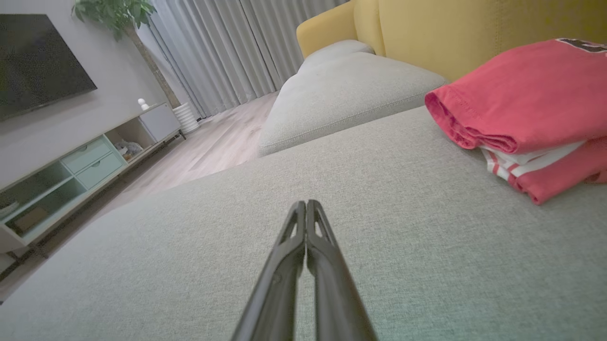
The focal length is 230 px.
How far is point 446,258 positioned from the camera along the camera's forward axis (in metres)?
0.161

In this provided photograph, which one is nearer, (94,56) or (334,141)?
(334,141)

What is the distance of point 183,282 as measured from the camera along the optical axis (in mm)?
231

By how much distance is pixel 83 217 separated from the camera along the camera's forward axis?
1.841 meters

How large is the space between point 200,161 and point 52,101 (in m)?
1.364

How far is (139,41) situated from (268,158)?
11.262 feet

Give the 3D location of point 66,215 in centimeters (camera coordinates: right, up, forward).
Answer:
(-171.8, -18.9, 162.5)

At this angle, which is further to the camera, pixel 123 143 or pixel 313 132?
pixel 123 143

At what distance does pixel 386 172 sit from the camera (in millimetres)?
256

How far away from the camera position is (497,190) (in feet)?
0.621

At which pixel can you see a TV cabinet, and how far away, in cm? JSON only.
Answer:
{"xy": [71, 175], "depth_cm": 170.3}

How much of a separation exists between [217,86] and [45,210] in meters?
2.720

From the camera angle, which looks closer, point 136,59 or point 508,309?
point 508,309

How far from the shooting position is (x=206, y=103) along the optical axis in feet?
12.368

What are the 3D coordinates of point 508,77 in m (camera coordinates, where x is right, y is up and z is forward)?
(0.197, 0.108, 0.217)

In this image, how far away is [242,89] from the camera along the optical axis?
361.6 cm

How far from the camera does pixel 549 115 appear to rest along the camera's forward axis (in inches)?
6.95

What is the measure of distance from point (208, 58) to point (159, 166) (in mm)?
2019

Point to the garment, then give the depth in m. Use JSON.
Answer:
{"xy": [522, 113], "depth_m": 0.191}
